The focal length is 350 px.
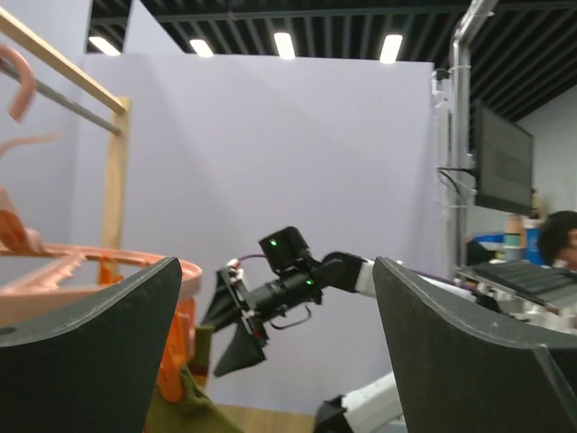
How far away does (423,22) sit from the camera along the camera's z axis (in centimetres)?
264.5

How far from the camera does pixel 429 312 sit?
9.2 centimetres

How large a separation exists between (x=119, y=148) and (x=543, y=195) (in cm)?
430.8

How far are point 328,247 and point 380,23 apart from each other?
2.461 metres

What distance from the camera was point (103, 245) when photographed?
1.534 ft

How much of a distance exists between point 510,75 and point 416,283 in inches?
160.44

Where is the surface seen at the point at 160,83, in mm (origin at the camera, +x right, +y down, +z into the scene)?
(-376, -397, 1014)

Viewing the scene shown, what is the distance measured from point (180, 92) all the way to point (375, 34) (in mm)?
2392

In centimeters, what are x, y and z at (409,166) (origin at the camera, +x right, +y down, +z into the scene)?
(32.1, -14.7, 95.1)

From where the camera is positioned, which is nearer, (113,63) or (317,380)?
(317,380)

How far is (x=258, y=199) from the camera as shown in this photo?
964 mm

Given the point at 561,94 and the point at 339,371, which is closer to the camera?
the point at 339,371

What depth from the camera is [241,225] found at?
96.0 centimetres

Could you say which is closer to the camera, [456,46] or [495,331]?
[495,331]

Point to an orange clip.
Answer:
[171,359]

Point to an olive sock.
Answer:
[180, 411]

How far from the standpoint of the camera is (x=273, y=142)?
97.6 centimetres

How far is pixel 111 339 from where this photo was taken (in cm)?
9.4

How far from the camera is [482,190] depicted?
2.242ft
